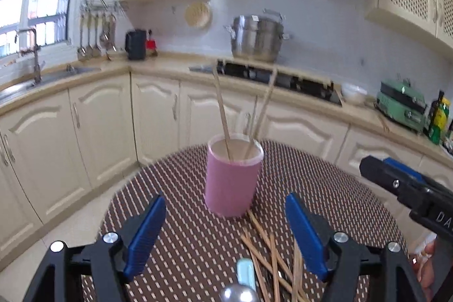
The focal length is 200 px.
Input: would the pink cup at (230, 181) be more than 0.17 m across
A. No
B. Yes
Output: A. No
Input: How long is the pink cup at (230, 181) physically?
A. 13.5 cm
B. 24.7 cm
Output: A. 13.5 cm
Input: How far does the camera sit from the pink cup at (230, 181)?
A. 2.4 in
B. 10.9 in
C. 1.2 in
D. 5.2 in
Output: B. 10.9 in
